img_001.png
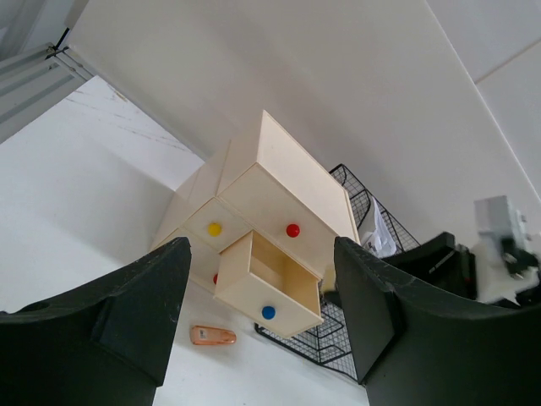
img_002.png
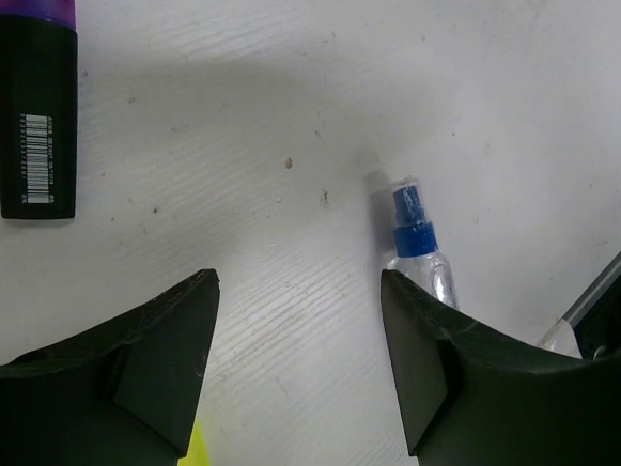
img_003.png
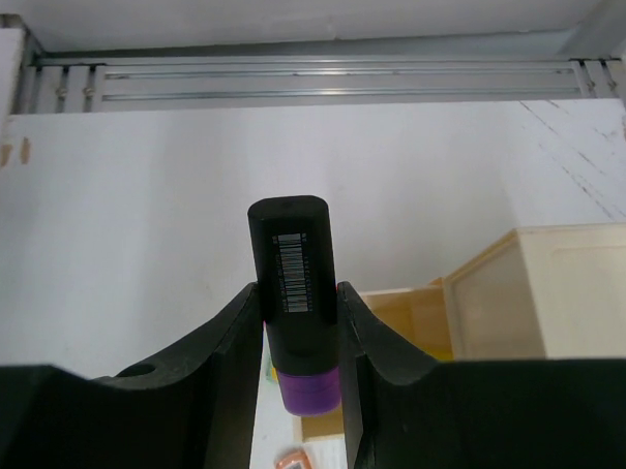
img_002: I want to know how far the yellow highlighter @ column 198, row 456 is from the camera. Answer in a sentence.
As far as I can tell, the yellow highlighter @ column 198, row 456 is 18 centimetres from the camera.

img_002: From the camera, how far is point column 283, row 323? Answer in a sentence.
The distance from the camera to point column 283, row 323 is 21 centimetres.

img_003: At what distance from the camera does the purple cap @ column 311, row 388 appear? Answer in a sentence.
The camera is separated from the purple cap @ column 311, row 388 by 15 centimetres.

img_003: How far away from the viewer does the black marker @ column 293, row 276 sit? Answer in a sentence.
The image puts the black marker @ column 293, row 276 at a depth of 13 centimetres.

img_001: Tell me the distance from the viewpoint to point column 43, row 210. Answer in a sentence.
The estimated depth of point column 43, row 210 from the camera is 42 centimetres.

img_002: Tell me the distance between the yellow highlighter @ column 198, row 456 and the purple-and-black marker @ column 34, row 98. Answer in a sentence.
The distance of the yellow highlighter @ column 198, row 456 from the purple-and-black marker @ column 34, row 98 is about 16 centimetres.

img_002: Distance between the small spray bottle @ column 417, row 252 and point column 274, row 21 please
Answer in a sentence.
The distance from the small spray bottle @ column 417, row 252 to point column 274, row 21 is 14 centimetres.

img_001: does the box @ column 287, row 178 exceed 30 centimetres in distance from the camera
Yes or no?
Yes.

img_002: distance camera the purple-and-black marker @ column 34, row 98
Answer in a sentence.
From the lens, the purple-and-black marker @ column 34, row 98 is about 15 centimetres away.

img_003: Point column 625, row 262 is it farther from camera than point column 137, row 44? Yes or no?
No.

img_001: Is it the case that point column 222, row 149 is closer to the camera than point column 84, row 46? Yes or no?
Yes.

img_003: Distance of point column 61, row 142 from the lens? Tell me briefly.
The depth at point column 61, row 142 is 42 centimetres.

